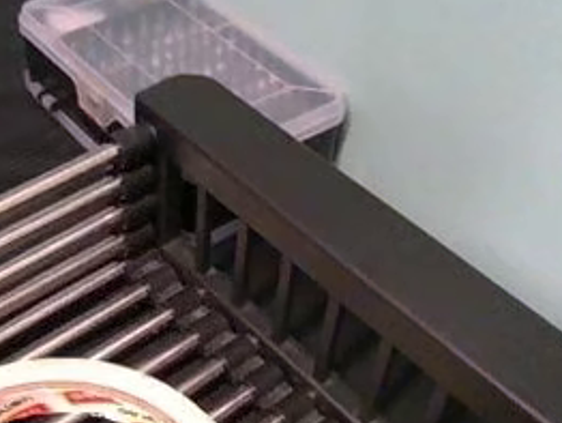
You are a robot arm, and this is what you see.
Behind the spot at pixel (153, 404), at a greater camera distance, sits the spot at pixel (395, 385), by 9.8 cm.
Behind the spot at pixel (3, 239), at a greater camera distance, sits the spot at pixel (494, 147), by 4.9 cm.
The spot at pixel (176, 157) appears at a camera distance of 31.4 cm.
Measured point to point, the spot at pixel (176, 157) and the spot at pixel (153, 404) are 14.4 cm apart.
